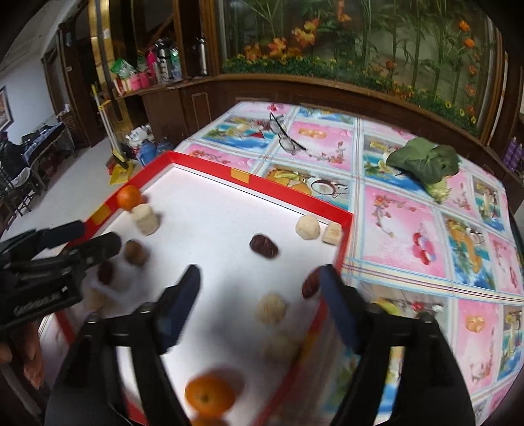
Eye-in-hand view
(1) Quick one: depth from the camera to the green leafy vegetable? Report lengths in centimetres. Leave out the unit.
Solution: 21.9
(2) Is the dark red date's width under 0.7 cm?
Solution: No
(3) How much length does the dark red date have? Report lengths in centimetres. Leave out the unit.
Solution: 2.7
